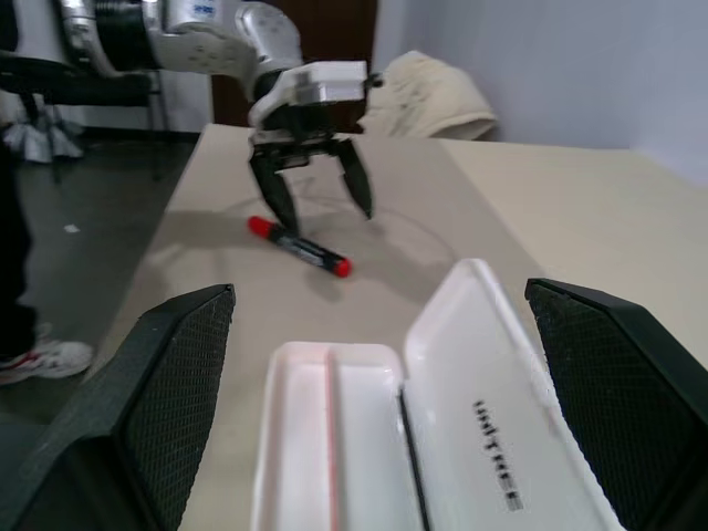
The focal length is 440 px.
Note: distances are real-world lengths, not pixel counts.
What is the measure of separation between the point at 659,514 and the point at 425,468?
0.217 meters

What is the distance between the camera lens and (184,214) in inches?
18.60

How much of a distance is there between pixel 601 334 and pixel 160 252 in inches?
16.07

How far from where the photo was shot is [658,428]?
2.45 inches

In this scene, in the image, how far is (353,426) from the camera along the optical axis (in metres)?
0.282

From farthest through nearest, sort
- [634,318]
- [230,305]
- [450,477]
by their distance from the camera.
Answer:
[450,477] > [230,305] > [634,318]

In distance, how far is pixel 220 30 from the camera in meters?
0.340

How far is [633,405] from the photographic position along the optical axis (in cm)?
6.7

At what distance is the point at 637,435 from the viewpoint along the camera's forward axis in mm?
66

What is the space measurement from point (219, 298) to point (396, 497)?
8.03 inches

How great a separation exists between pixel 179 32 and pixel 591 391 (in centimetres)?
37.6

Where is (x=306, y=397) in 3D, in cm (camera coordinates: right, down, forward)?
(-2.8, 9.1, 30.0)

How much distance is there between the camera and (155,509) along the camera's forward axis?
0.062m

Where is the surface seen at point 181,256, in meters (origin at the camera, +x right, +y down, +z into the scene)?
(-0.158, -0.008, 0.415)

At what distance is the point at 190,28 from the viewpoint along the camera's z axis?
1.099 feet

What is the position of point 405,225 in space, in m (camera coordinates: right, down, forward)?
(0.066, -0.046, 0.502)

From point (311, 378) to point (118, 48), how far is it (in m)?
0.296

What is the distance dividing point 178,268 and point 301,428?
202mm

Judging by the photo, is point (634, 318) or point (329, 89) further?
point (329, 89)

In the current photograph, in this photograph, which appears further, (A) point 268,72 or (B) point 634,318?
(A) point 268,72

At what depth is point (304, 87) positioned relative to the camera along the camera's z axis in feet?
0.977

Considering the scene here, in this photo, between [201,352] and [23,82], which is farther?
[23,82]

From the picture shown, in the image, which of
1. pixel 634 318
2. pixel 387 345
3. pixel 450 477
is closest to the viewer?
pixel 634 318
